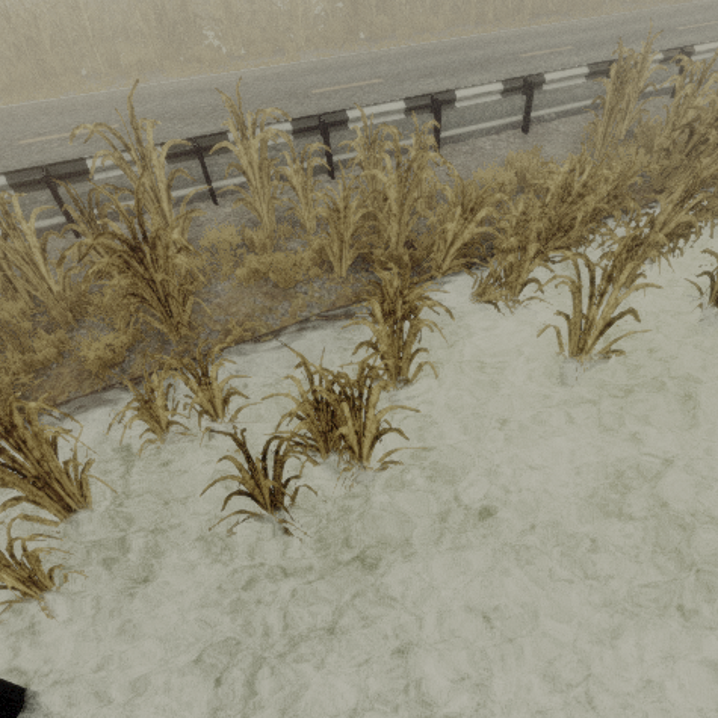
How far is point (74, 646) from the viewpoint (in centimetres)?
386

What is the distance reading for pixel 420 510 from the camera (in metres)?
4.45

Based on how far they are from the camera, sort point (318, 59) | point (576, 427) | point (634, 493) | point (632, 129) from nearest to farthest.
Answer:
point (634, 493), point (576, 427), point (632, 129), point (318, 59)

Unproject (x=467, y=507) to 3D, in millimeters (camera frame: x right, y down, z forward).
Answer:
(1042, 1406, 4430)

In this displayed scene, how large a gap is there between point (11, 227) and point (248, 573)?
4.26m

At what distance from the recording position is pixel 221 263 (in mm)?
6653

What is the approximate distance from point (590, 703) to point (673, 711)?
57 cm

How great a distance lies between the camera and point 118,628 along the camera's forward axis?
3.93 meters

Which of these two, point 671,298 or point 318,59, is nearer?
point 671,298

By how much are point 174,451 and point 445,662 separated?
331 centimetres

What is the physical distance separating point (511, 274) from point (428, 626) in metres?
4.00

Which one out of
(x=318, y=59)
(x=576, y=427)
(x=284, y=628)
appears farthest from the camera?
(x=318, y=59)

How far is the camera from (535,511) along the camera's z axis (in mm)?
4342

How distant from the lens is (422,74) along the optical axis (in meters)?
11.9

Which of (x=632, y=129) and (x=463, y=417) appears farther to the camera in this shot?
(x=632, y=129)

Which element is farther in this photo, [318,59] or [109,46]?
[109,46]

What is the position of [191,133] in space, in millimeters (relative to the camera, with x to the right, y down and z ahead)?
(-3136, -4275, 9783)

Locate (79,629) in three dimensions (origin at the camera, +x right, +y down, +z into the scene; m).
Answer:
(-2.17, 2.13, 3.95)

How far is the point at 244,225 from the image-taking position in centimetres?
715

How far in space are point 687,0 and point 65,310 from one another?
81.8ft

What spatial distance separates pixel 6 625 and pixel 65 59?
1556 cm

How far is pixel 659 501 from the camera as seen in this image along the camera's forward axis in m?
4.29

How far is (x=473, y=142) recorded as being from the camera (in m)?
9.09
